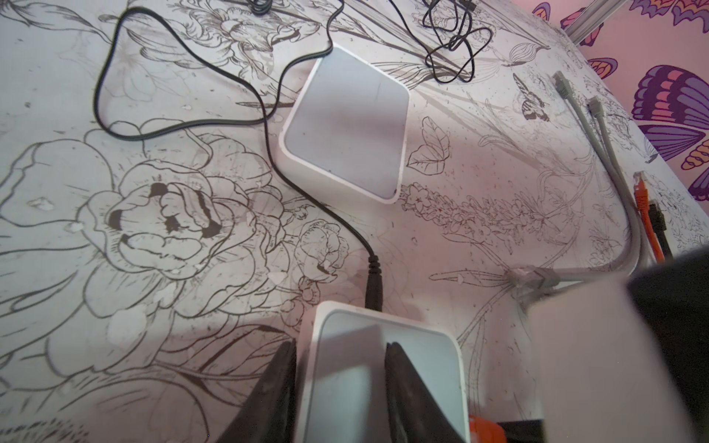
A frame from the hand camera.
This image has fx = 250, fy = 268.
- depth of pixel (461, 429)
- 0.097 m.
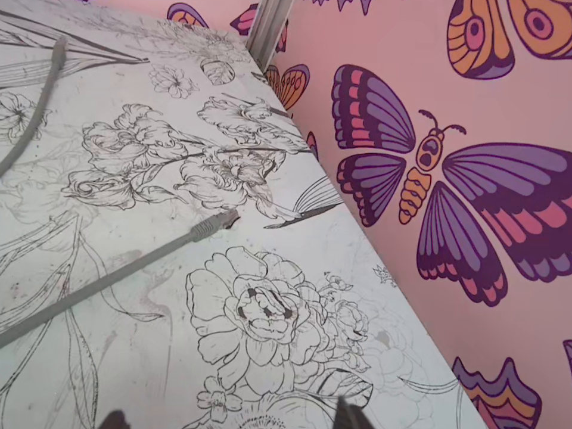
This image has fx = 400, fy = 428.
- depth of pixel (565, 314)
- 0.311 m.
